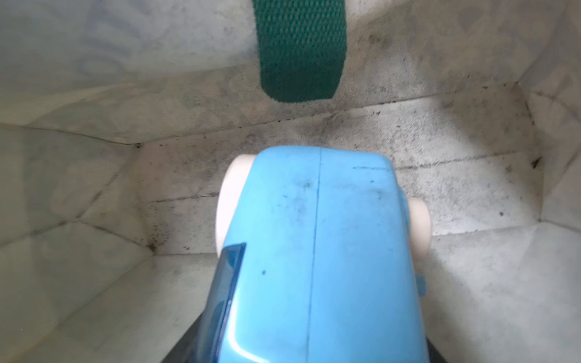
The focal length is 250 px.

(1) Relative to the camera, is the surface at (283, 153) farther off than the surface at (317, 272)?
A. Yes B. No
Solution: A
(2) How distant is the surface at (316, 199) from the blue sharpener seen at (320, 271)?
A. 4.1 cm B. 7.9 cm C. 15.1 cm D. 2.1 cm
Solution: D
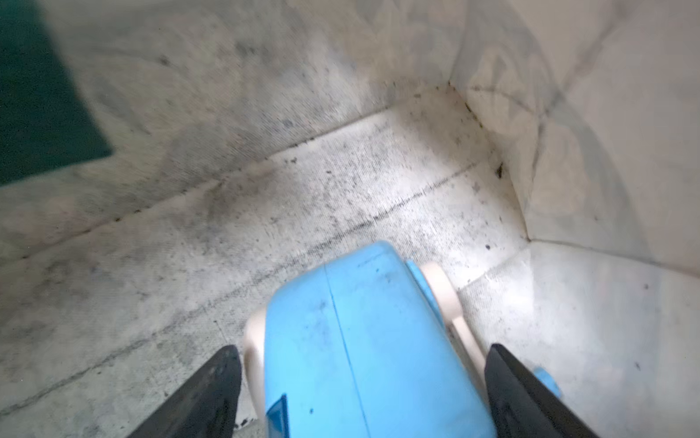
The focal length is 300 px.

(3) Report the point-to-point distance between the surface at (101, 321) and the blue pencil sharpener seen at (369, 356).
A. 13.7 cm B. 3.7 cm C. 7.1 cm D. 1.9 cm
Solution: A
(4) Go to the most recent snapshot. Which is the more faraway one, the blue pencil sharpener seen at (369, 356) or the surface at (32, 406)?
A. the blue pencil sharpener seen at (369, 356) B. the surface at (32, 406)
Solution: B
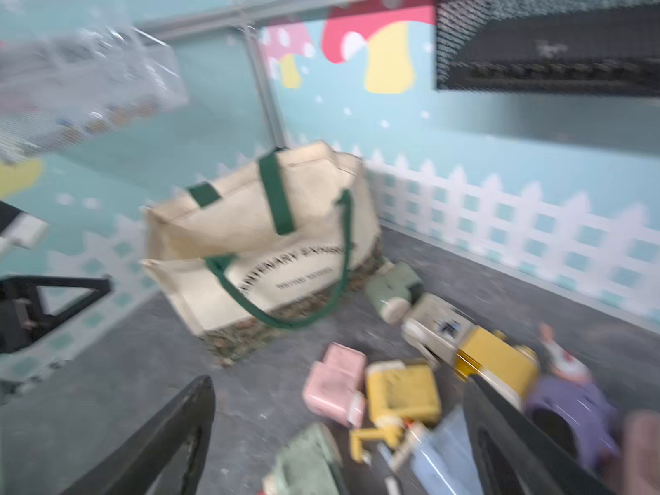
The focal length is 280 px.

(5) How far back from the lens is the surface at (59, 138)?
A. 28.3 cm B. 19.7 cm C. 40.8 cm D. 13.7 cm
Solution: C
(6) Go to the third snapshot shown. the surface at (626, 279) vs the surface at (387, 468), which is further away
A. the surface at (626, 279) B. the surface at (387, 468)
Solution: A
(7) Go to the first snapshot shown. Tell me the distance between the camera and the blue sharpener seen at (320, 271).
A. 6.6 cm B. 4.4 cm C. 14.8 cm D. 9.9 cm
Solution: A
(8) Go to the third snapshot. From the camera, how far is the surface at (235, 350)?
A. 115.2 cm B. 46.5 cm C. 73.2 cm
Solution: B
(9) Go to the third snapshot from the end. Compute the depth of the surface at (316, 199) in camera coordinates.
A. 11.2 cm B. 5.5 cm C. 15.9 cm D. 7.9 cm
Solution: D
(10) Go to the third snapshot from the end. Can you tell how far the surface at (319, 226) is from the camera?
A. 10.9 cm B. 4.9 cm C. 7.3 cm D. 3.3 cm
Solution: C
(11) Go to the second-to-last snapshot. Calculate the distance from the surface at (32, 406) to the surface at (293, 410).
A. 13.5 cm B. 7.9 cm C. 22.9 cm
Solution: A
